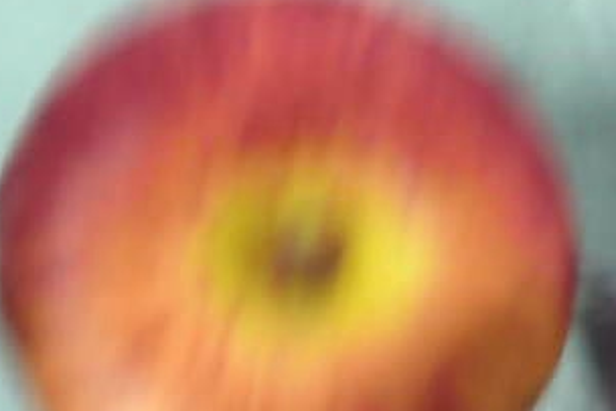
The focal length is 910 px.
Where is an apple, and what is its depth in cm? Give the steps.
Pixel: (286, 264)
Opposite edges: (16, 346), (551, 163)
Size in the image = sqrt((551 - 16)**2 + (346 - 163)**2) = 565 px
True size ~ 6.2 cm
Distance from the camera = focal length * true size / size in the image = 910 * 6.2 / 565 = 10.0 cm
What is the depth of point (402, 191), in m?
0.10
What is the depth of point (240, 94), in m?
0.10
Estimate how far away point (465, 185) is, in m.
0.10
